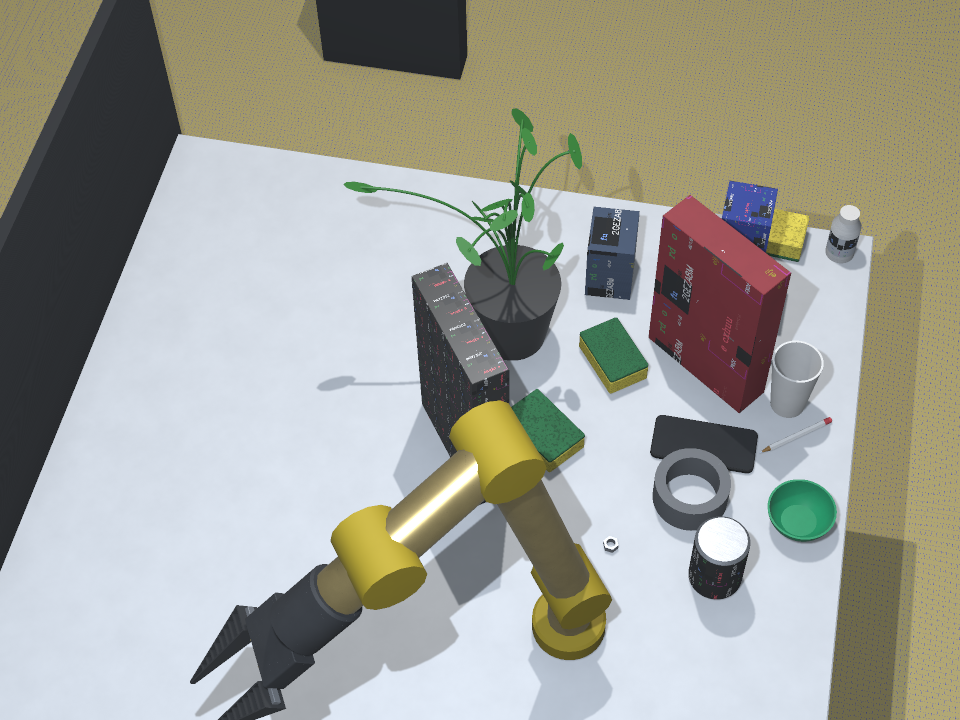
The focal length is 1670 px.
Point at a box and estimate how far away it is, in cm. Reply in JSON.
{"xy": [611, 253], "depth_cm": 249.9}
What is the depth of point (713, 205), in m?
3.722
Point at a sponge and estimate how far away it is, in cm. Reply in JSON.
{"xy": [613, 355], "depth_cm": 248.7}
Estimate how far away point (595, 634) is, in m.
2.237
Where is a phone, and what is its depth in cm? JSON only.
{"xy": [707, 439], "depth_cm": 243.6}
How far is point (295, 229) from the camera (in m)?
2.679
